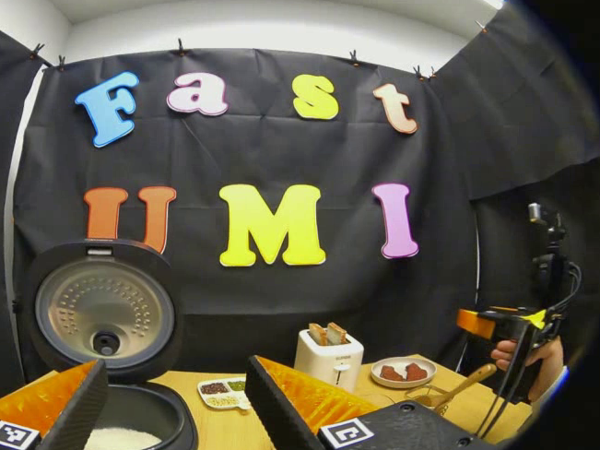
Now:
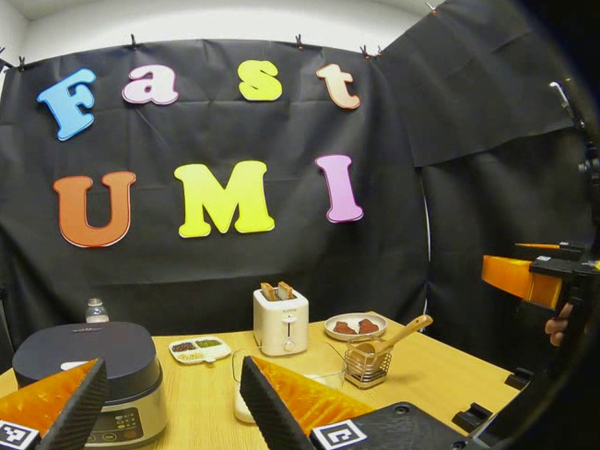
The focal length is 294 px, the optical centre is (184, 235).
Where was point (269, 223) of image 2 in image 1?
[320, 256]
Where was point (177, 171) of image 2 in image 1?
[222, 191]
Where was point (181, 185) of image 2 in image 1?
[226, 207]
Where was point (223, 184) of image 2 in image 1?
[272, 209]
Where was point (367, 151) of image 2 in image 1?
[424, 181]
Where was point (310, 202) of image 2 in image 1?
[364, 234]
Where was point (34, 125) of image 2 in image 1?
[69, 129]
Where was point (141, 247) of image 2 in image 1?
[176, 272]
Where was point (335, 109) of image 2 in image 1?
[393, 133]
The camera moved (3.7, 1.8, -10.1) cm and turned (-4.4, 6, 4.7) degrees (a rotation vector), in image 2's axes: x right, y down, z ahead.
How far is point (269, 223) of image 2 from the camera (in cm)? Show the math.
In image 1: (320, 256)
Lens distortion: too large to triangulate
Estimated depth ≈ 95.9 cm
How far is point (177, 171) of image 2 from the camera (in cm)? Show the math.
In image 1: (222, 191)
Lens distortion: too large to triangulate
Estimated depth ≈ 97.7 cm
